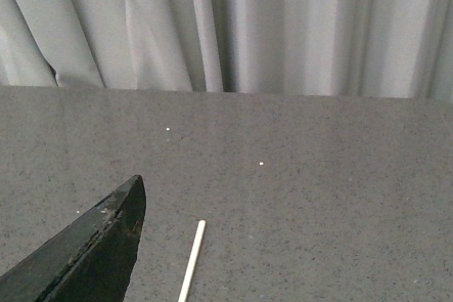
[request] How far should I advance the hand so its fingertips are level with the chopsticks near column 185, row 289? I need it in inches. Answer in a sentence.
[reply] Only counting the approach direction, the chopsticks near column 185, row 289 is forward of the fingertip plane by 6.4 in.
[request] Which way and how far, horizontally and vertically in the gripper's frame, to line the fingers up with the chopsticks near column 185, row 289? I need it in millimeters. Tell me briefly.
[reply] Move the gripper 91 mm left and 281 mm down.
